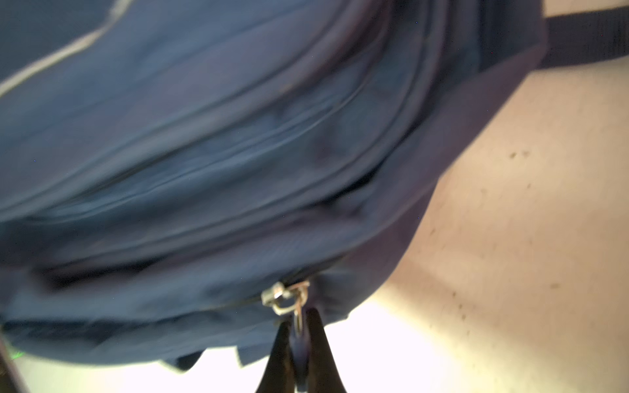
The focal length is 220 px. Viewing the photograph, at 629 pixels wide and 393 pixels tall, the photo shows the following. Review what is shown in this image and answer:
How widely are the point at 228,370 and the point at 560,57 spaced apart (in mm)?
268

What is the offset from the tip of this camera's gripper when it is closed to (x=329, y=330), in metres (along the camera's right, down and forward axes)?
(0.014, 0.031, 0.048)

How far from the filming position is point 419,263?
5.06 inches

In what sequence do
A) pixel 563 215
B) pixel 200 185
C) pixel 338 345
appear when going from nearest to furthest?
pixel 200 185, pixel 563 215, pixel 338 345

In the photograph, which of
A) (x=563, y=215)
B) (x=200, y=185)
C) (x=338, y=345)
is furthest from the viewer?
(x=338, y=345)

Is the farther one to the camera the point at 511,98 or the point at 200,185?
the point at 511,98

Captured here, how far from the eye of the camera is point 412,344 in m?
0.127

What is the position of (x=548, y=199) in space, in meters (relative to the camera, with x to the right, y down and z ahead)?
(0.121, 0.002, 0.110)

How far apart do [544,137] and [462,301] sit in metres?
0.089

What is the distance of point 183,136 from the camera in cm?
7.3

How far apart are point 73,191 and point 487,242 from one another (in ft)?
0.613

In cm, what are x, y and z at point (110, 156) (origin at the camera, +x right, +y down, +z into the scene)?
(-6.6, -1.3, 7.4)

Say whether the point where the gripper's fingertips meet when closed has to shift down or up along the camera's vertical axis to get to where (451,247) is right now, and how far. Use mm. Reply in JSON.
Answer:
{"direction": "up", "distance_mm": 24}

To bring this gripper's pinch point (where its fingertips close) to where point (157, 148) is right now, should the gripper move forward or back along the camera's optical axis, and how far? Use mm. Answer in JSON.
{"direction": "back", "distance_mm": 20}

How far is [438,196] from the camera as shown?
126mm

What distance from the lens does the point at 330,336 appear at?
5.62 inches

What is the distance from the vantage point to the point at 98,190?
0.268 ft

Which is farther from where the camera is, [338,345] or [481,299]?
[338,345]

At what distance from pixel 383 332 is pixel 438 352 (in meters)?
0.029

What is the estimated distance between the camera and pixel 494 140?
0.387ft

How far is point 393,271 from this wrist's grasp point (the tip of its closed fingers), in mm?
65

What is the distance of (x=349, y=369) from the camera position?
137mm

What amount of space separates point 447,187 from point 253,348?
0.152 metres

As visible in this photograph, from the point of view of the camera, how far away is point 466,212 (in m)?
0.122

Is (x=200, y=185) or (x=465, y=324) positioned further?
(x=465, y=324)

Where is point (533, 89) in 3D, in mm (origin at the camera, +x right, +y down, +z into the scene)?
(116, -51, 113)

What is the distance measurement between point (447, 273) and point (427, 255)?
0.013 m
